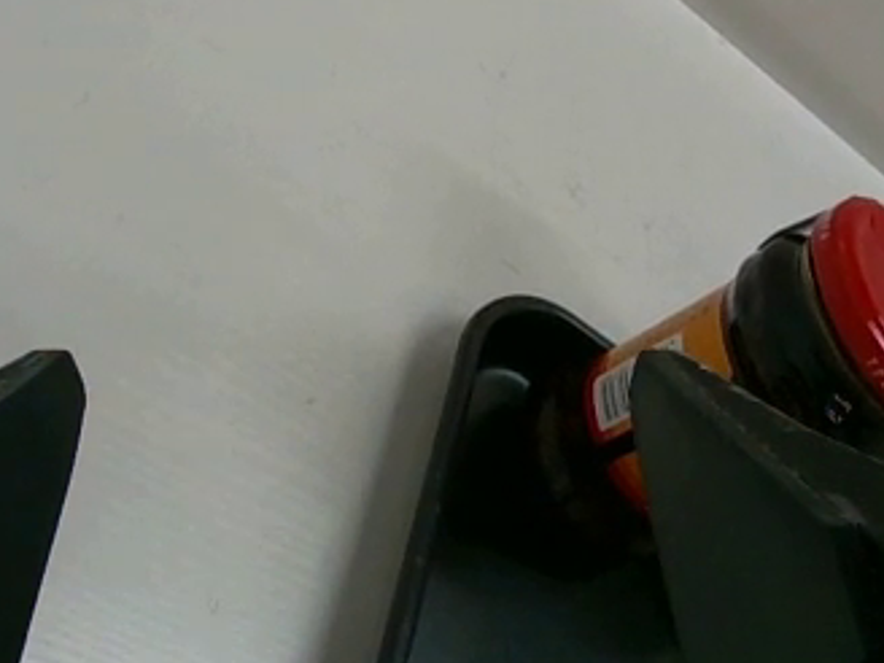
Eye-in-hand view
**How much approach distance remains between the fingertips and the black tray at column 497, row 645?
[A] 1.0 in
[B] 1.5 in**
[A] 1.0 in

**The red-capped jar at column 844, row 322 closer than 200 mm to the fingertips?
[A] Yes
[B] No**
[A] Yes

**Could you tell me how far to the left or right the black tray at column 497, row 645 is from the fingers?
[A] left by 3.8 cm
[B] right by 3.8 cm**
[B] right by 3.8 cm

